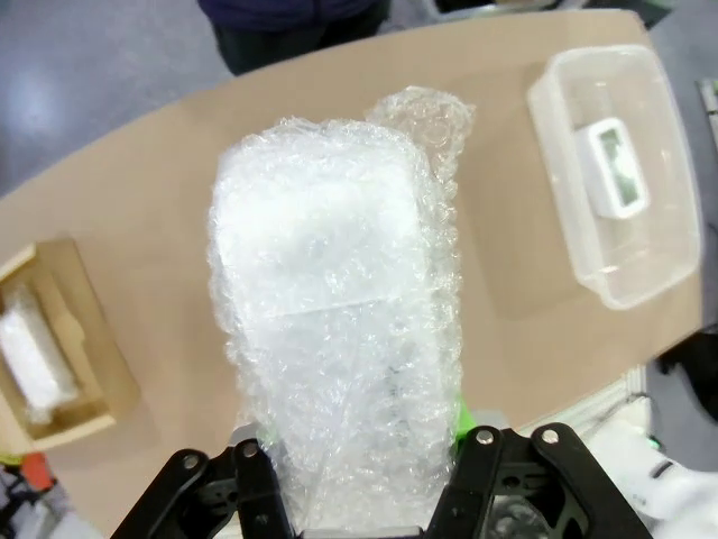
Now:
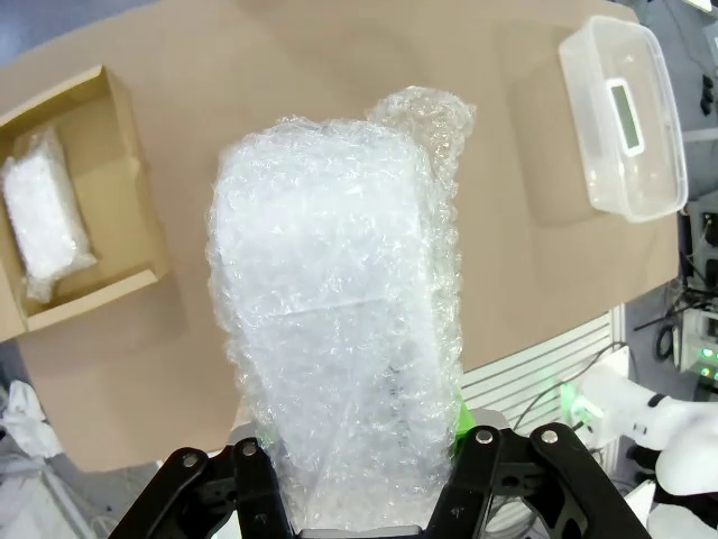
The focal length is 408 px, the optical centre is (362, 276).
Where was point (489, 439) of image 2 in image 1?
on the gripper
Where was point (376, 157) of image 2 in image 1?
moved
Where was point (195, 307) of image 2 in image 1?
[166, 424]
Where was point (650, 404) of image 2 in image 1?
[651, 475]
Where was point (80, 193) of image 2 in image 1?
[58, 332]
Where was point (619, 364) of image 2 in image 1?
[638, 417]
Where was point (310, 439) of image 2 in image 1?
moved
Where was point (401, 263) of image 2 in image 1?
moved
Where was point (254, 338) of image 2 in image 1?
moved
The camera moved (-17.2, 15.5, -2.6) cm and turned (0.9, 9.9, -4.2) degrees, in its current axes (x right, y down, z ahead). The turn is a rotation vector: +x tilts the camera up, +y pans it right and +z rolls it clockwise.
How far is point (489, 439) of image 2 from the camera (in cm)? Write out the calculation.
In image 1: it moves with the camera, so can't triangulate
Depth by eye ≈ 10.4 cm
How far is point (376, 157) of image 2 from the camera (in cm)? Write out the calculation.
In image 1: it moved, so can't triangulate
Depth by eye ≈ 9.6 cm
